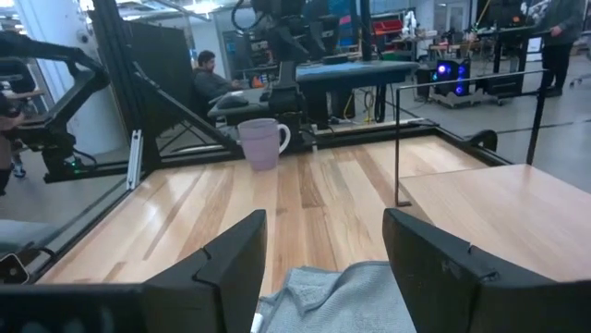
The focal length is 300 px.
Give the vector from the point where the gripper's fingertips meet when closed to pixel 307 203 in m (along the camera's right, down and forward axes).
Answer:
(0.006, 0.040, 0.403)

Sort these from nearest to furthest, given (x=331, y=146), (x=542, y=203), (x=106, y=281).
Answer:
(x=542, y=203), (x=106, y=281), (x=331, y=146)

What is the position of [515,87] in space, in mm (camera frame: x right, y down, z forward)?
(2943, -1092, 4001)

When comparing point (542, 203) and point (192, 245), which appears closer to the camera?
point (542, 203)

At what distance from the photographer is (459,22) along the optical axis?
4.12 m

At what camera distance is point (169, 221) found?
0.51m

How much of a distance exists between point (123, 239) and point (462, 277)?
522 millimetres

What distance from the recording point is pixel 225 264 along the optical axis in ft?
0.22

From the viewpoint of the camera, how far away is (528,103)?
3.92m

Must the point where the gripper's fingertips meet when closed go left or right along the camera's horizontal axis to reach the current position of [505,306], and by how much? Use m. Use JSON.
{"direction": "right", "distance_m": 0.026}

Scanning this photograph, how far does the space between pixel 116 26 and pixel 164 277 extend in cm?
77.3

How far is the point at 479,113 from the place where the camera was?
379.1 centimetres

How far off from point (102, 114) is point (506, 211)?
445.0 cm

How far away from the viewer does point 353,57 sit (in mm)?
1492

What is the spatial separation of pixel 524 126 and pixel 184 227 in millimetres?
3780

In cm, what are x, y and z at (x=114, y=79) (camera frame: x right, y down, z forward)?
(-41.7, -20.5, 68.2)

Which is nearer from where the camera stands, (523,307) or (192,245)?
(523,307)

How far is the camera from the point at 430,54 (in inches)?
173.04

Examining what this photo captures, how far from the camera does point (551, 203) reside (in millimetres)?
346

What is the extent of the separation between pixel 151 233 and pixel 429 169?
19.99 inches

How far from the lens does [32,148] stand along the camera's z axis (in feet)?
2.36

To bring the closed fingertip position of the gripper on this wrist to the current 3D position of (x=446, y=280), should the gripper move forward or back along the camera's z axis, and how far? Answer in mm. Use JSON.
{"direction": "back", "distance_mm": 40}

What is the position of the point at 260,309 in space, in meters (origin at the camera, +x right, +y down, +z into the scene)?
(-0.037, 0.143, 0.304)

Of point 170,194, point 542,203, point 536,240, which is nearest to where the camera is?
point 536,240

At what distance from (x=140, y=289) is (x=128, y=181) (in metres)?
0.74

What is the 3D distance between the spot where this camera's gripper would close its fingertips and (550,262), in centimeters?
27.3

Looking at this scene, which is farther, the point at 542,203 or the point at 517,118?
the point at 517,118
